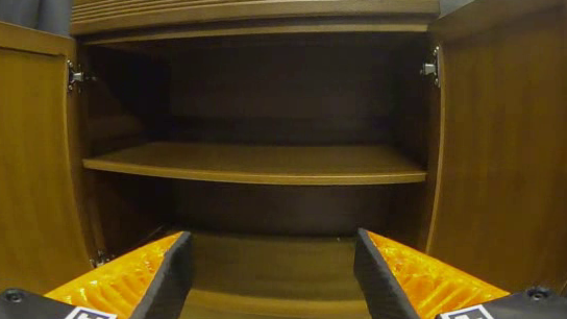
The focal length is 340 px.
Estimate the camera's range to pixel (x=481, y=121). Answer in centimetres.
29.9 centimeters
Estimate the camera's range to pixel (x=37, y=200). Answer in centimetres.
39.8 centimeters
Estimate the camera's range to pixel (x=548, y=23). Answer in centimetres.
16.7 centimeters
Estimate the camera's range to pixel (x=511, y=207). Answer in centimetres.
24.6 centimeters
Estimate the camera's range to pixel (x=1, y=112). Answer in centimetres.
31.9 centimeters
